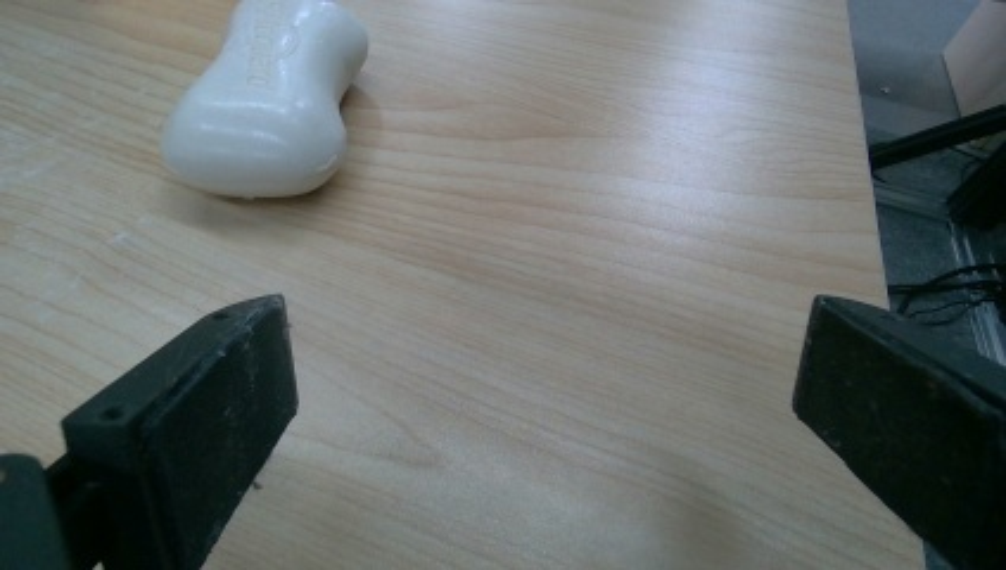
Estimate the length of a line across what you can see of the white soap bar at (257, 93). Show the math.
Real size: about 4.0 cm
Endpoints: (196, 80), (337, 111)
Apparent size = sqrt((337 - 196)^2 + (111 - 80)^2) = 144 px
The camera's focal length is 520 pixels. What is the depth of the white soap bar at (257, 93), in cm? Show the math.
Distance = focal length * real size / apparent size = 520 * 4.0 / 144 = 14.4 cm
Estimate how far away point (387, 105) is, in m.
0.195
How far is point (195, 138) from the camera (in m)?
0.138
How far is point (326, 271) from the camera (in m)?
0.143
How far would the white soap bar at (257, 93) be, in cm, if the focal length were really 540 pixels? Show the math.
Distance = focal length * real size / apparent size = 540 * 4.0 / 144 = 15.0 cm
